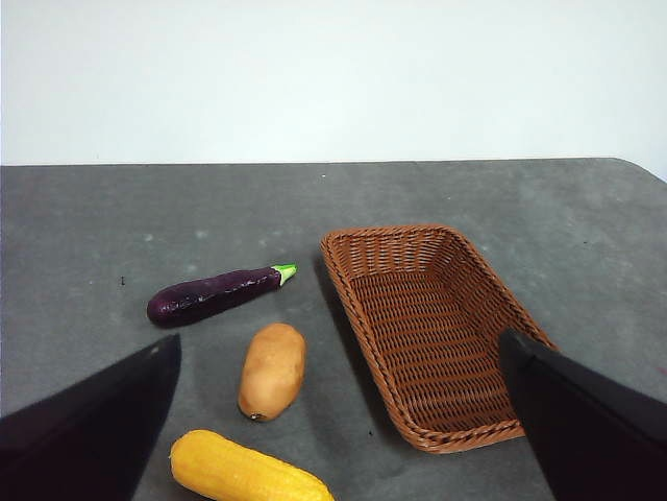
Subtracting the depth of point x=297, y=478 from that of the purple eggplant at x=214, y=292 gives 15.2 centimetres.
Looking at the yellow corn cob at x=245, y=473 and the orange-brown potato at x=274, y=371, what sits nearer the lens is the yellow corn cob.
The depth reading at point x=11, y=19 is 58.5 centimetres.
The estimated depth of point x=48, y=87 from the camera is 64.9 centimetres.
